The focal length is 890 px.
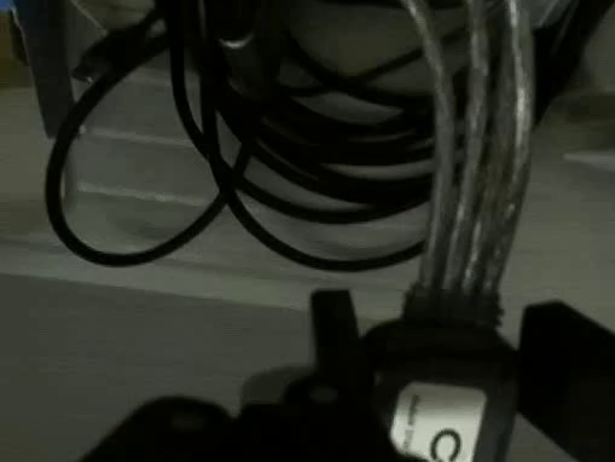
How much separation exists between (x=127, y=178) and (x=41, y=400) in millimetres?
128

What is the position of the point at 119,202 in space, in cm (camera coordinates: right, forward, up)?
(-9.6, 45.4, 1.4)

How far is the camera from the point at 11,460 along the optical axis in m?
0.469

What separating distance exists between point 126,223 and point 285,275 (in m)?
0.086

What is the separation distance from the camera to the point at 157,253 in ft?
1.486

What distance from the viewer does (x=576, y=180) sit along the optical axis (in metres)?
0.453

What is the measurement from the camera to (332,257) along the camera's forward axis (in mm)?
455

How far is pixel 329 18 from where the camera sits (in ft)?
1.371

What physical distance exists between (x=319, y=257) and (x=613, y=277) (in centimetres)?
15.1

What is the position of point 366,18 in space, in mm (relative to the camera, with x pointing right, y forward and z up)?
(27, 418, 98)

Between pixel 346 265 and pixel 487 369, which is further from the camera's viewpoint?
pixel 346 265

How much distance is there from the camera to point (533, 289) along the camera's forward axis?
45.8 cm

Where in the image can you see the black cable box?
(441, 423)

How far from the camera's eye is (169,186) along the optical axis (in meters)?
0.452

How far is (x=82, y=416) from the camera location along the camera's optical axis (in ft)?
1.533

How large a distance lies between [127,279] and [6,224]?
0.225 feet

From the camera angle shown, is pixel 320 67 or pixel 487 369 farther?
pixel 320 67
